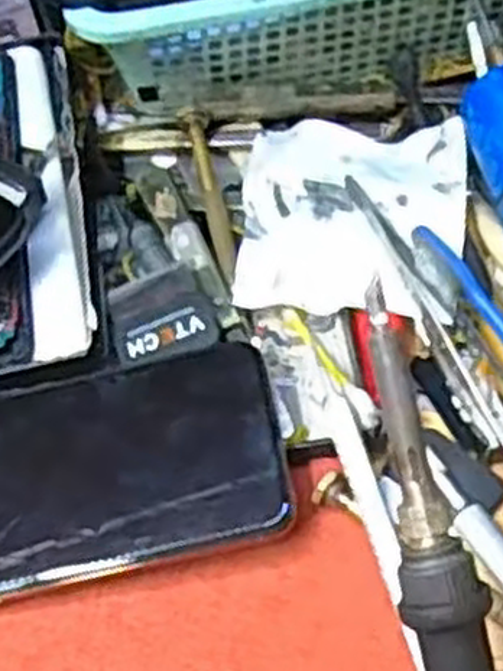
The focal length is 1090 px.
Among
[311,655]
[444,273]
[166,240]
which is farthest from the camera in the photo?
[166,240]

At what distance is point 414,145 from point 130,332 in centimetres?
14.0

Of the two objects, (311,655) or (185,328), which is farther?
(185,328)

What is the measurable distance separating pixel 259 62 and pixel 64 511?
0.21 m

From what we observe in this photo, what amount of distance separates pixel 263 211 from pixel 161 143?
0.06m

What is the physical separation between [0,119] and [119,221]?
0.209 feet

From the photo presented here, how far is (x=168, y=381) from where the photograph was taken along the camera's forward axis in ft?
1.28

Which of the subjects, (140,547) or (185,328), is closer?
(140,547)

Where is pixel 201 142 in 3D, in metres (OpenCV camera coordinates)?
(-0.021, -0.080, 0.466)

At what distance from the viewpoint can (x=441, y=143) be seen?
0.45m

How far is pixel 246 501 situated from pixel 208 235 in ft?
0.41

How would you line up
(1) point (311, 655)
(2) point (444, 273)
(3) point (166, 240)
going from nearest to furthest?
(1) point (311, 655) < (2) point (444, 273) < (3) point (166, 240)

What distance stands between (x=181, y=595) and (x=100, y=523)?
0.123 ft

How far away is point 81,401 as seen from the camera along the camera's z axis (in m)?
0.40

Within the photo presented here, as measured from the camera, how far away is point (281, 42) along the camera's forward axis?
467 mm

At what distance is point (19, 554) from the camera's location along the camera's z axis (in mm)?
372

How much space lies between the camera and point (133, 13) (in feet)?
1.47

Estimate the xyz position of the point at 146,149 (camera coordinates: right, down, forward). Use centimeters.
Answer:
(-4.5, -7.9, 47.7)

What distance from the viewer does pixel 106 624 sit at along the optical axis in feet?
1.20

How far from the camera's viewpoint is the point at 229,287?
43.4cm

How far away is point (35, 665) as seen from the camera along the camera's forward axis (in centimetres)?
36.1

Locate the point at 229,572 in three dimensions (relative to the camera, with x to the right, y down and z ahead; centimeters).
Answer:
(-0.8, 8.2, 37.3)

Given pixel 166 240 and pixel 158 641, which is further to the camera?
pixel 166 240
